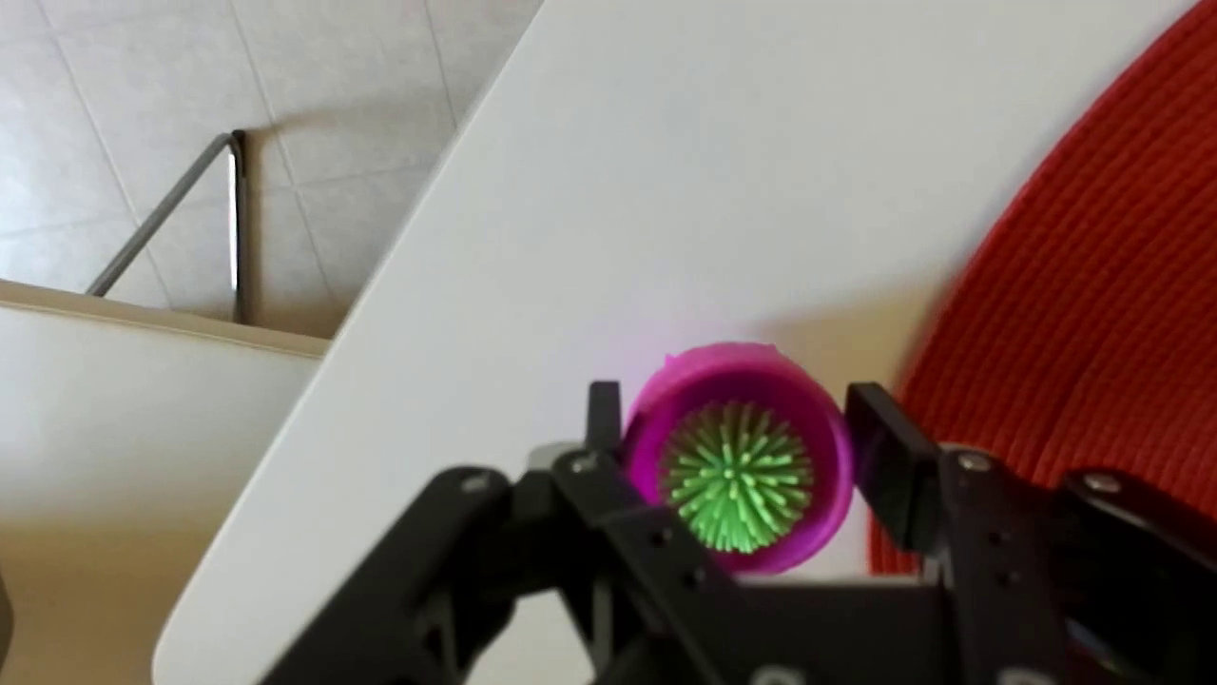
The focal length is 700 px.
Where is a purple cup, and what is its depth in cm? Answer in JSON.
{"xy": [726, 367], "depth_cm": 16.4}
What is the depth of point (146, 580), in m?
0.580
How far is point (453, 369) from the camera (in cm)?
20.7
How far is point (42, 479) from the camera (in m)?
0.535
